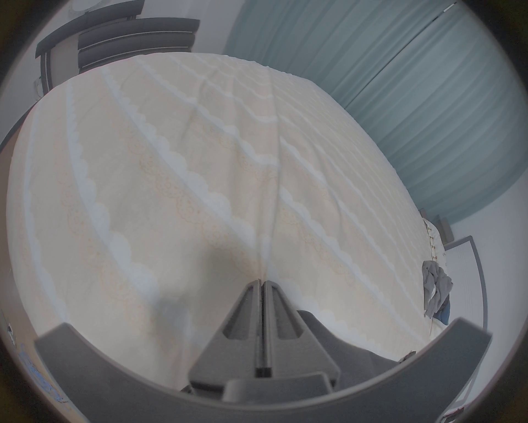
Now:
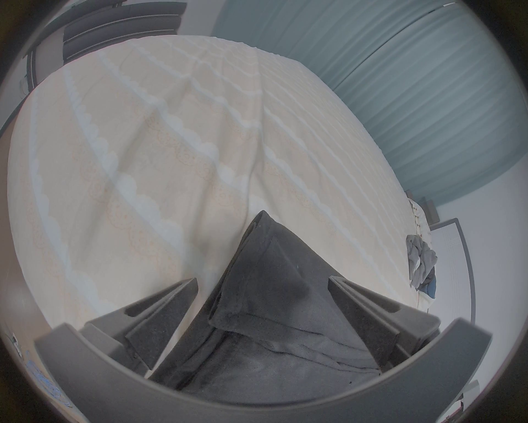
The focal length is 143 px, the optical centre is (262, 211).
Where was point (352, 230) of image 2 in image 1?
[372, 275]
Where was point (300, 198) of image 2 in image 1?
[320, 251]
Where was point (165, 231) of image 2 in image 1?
[168, 306]
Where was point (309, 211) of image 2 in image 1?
[329, 265]
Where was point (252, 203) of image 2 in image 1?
[267, 266]
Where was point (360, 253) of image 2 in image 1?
[378, 299]
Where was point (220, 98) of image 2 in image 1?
[230, 127]
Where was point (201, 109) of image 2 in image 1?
[209, 143]
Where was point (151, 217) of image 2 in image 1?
[150, 289]
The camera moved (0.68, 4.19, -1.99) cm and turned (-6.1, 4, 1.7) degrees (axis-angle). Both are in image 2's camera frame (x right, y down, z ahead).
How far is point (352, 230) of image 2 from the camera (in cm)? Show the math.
In image 1: (372, 275)
Lens distortion: too large to triangulate
Depth ≈ 21.5 cm
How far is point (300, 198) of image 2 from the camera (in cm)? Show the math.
In image 1: (320, 251)
Lens distortion: small
Without the rotation = (320, 251) rotated by (6.1, -4, -1.7) degrees = (308, 233)
Shift in y = 233 - 198 = 35 px
Pixels from centre = 233 - 211 = 22 px
Depth = (focal length · move down - pixels from centre · move ahead) / shift = (143 · 4.19 - 22 · (-1.99)) / 35 = (599.17 - (-43.78)) / 35 = 642.95 / 35 = 18.4 cm
